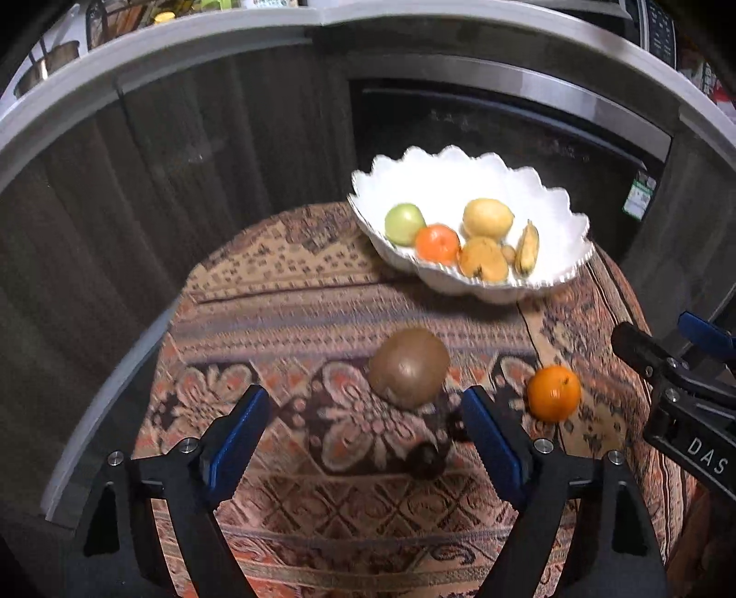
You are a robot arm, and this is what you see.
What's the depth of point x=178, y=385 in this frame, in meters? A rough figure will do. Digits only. 0.23
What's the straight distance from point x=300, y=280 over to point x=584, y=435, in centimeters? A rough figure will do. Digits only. 32
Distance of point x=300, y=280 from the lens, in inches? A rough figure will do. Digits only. 12
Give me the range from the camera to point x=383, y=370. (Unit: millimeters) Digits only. 189
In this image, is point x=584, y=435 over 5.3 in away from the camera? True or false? true
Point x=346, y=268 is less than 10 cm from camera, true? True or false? false
